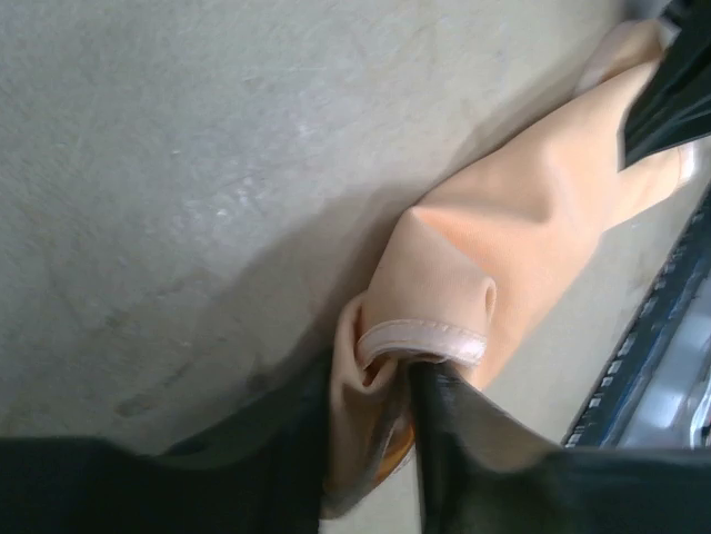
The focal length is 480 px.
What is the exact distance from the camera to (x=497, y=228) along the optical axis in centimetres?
15.1

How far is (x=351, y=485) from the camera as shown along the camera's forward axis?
0.130 meters

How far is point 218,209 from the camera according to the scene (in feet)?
0.379

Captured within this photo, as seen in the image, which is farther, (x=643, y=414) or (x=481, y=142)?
(x=643, y=414)

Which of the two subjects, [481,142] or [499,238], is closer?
[499,238]

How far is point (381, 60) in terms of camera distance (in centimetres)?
13.5

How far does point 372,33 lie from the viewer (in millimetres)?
130

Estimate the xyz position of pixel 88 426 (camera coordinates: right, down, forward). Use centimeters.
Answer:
(-5.8, 3.5, 11.0)

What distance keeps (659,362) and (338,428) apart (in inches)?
17.55

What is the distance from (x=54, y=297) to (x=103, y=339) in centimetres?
1.3

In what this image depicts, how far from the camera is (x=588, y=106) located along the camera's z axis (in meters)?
0.190

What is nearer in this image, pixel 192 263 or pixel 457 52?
pixel 192 263

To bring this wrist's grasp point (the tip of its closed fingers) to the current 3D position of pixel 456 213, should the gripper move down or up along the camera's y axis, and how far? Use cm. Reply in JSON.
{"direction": "up", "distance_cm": 4.3}

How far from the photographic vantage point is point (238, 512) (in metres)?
0.069

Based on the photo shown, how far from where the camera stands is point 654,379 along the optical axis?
0.457 m

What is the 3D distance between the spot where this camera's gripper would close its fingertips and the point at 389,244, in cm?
3.4

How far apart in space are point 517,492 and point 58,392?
9.7 centimetres

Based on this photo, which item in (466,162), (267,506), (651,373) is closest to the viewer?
(267,506)

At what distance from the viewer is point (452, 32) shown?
149 mm

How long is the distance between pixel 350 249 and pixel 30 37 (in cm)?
8.7

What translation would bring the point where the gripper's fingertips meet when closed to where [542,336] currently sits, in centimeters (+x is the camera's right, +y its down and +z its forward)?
(9.8, 1.3, 11.1)

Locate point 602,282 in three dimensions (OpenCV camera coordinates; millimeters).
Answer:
(165, 10, 302)

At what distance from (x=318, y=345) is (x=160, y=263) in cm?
5.5

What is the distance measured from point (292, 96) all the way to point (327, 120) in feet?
0.039

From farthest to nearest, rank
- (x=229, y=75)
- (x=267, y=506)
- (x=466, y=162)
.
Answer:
(x=466, y=162), (x=229, y=75), (x=267, y=506)

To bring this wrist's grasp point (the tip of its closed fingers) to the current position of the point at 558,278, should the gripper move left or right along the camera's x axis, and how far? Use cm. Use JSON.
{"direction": "right", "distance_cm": 6.7}

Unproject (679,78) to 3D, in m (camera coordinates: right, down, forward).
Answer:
(0.140, -0.082, 0.192)
